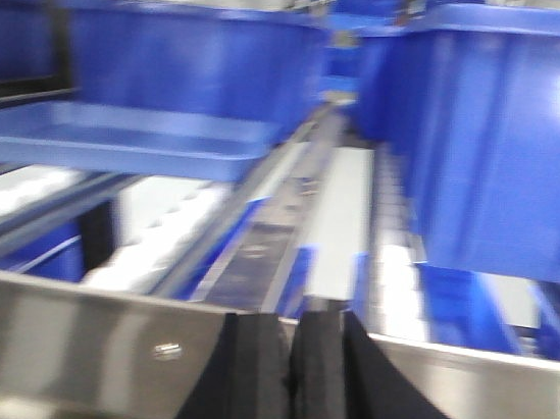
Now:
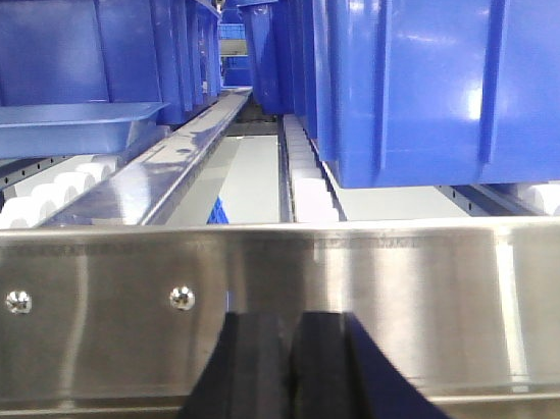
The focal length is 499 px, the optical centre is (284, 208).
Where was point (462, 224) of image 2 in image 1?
[525, 363]
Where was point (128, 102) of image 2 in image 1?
[240, 117]
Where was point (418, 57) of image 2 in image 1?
[519, 163]
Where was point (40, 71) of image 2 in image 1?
[169, 80]
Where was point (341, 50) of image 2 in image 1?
[447, 145]
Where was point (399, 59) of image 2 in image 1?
[500, 162]
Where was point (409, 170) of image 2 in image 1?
[492, 259]
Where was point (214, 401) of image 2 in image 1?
on the gripper
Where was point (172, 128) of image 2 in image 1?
[275, 144]
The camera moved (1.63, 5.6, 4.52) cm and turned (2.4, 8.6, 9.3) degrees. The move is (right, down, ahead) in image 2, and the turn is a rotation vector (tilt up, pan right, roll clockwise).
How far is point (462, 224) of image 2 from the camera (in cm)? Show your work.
Same point in image 1: (525, 363)
Lens distortion: small
Without the rotation = (525, 363) rotated by (-2.4, -8.6, -9.3) degrees = (463, 343)
Disparity in y = 343 - 224 = 119 px
Pixels from centre = 343 - 208 = 135 px
Depth = (focal length × move down - pixels from centre × move ahead) / disparity = (499 × 5.6 - 135 × 4.52) / 119 = (2794.4 - 610.2) / 119 = 2184.2 / 119 = 18.4 cm
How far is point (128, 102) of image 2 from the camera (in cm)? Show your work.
Same point in image 1: (240, 117)
Lens distortion: small
Without the rotation = (240, 117) rotated by (-2.4, -8.6, -9.3) degrees = (151, 151)
Disparity in y = 151 - 102 = 49 px
Pixels from centre = 151 - 208 = -57 px
Depth = (focal length × move down - pixels from centre × move ahead) / disparity = (499 × 5.6 - (-57) × 4.52) / 49 = (2794.4 - (-257.64)) / 49 = 3052.04 / 49 = 62.3 cm
